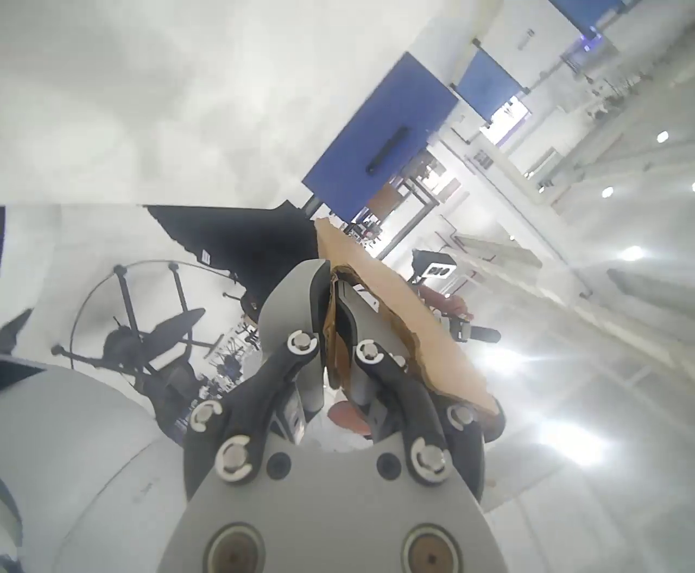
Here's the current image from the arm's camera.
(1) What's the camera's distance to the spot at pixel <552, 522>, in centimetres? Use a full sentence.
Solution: From where the picture was taken, the spot at pixel <552, 522> is about 376.5 centimetres away.
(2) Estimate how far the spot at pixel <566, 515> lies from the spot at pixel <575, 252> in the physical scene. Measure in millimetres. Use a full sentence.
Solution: Measured in 3D, the distance from the spot at pixel <575, 252> to the spot at pixel <566, 515> is 4661 millimetres.
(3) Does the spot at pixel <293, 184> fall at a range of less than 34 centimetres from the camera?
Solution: no
